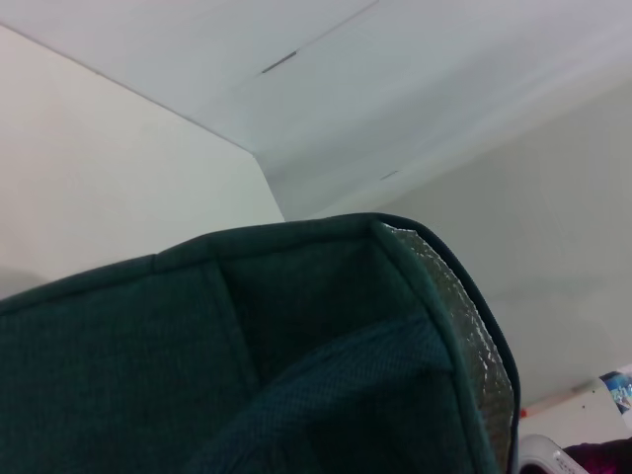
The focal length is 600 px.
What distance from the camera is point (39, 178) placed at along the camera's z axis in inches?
14.69

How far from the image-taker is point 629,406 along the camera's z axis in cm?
145.9

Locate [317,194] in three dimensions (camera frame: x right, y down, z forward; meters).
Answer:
(0.015, -0.092, 1.197)

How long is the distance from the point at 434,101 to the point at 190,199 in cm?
51.7

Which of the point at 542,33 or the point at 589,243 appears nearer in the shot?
the point at 542,33

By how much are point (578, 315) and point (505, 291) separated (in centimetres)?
18.2

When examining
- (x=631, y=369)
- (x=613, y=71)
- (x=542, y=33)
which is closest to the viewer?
(x=542, y=33)

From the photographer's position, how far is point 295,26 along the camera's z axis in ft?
1.88

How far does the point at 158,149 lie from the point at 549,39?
63.0cm

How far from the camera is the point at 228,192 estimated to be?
2.269ft

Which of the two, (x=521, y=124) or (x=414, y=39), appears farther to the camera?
(x=521, y=124)

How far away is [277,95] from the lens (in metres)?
0.70

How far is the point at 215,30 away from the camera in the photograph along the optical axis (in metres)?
0.53

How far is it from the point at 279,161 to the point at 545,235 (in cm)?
84.0

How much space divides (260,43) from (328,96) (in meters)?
0.20

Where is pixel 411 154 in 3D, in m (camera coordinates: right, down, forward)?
(0.203, -0.171, 1.204)

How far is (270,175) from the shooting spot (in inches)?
37.95

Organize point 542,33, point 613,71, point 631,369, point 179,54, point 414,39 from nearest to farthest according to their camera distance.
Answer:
point 179,54 → point 414,39 → point 542,33 → point 613,71 → point 631,369

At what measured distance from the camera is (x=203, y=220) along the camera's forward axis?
0.58 metres

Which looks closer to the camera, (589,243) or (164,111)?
(164,111)

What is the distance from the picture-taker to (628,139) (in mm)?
1420

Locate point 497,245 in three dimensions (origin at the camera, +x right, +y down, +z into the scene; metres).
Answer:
(0.464, 0.013, 1.497)

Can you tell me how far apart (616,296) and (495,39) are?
0.92 metres
